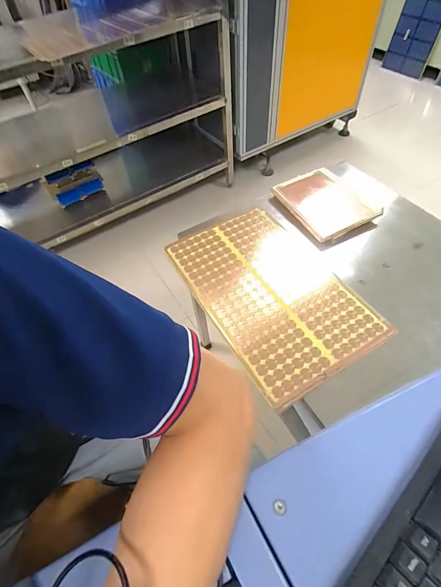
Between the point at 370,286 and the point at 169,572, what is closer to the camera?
the point at 169,572

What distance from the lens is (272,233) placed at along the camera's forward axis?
2.726 ft

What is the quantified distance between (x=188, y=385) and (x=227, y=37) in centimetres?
186.4

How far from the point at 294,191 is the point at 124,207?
3.576 ft

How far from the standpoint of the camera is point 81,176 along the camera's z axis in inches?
68.21

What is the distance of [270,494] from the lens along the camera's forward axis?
0.260 m

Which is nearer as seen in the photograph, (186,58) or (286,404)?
(286,404)

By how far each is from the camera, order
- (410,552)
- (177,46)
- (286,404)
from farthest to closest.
(177,46), (286,404), (410,552)

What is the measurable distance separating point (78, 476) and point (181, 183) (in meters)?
1.576

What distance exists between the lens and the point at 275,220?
34.55 inches

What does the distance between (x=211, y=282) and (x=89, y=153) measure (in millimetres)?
1221

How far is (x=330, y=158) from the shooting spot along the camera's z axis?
2.410 metres

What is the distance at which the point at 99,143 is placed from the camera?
5.018 feet

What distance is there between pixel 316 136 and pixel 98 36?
5.051ft

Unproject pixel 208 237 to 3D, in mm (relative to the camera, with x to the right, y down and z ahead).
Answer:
(-31, -147, 837)

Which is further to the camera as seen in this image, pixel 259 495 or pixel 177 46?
pixel 177 46

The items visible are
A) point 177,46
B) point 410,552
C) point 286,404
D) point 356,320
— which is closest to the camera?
point 410,552

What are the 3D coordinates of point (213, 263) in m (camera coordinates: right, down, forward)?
(-0.018, -0.073, 0.786)

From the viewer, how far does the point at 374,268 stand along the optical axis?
764 millimetres

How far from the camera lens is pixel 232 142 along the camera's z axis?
189.9 centimetres

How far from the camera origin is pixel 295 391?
1.935 ft

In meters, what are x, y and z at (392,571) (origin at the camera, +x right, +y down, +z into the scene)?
(0.115, 0.186, 0.214)

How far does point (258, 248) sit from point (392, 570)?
65.8cm
